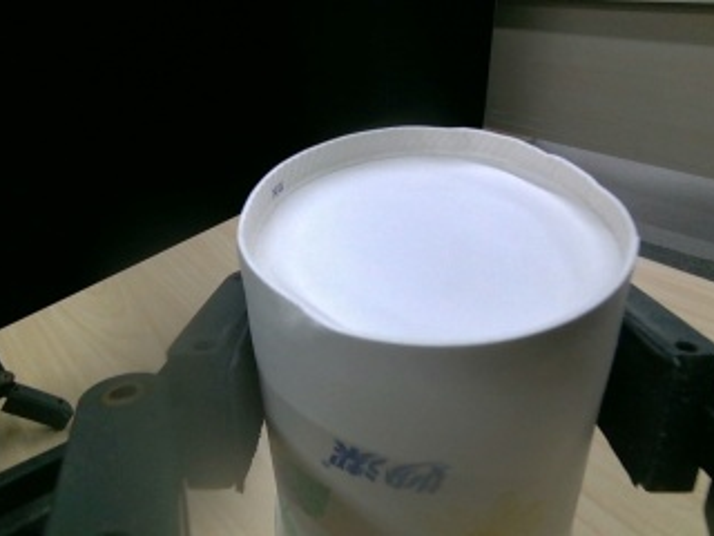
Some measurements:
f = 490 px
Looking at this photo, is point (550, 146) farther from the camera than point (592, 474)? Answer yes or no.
Yes

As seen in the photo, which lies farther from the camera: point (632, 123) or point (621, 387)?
point (632, 123)

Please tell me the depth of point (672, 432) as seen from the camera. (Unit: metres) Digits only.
0.068

